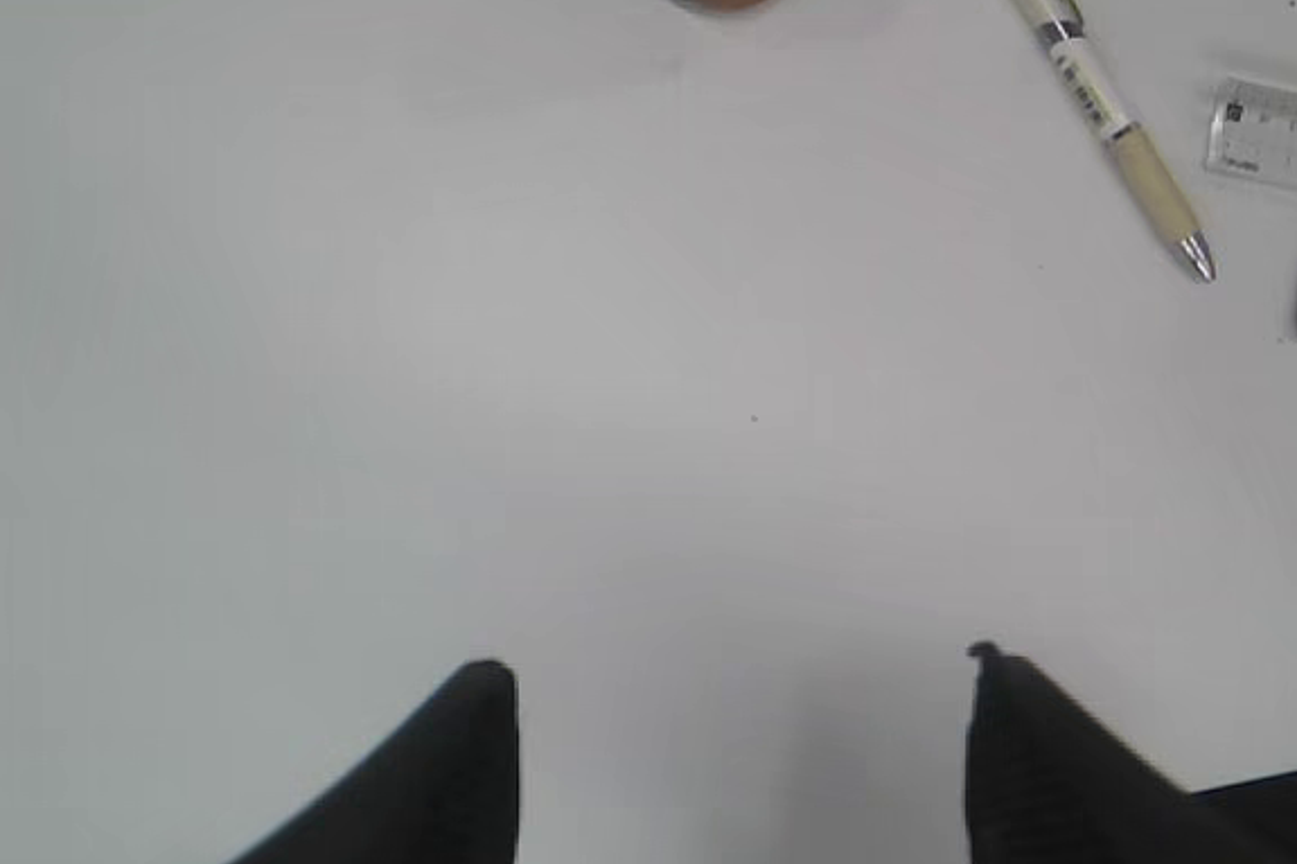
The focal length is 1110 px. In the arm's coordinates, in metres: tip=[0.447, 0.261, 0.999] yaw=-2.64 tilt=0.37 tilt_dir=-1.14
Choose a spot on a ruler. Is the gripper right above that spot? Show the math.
Ruler: pixel (1280, 138)
Where the gripper would land: (714, 544)
Offset right in the picture ≈ 0.179 m
Offset up in the picture ≈ 0.130 m
Picture right, in the arm's axes = (cos(yaw), sin(yaw)) = (cos(-2.64), sin(-2.64)) = (-0.877, -0.481)
Picture up, in the arm's axes = (-sin(yaw), cos(yaw)) = (0.481, -0.877)
Move = offset right × picture right + offset up × picture up = 0.179 × (-0.877, -0.481) + 0.130 × (0.481, -0.877) = (-0.094, -0.200) m
New position = tip + move = (0.447, 0.261) + (-0.094, -0.200) = (0.353, 0.061) m
Length of the move = √((-0.094)² + (-0.200)²) = 0.221 m
Lined up (within 0.02 m)? 0.221 ≥ 0.02, so no
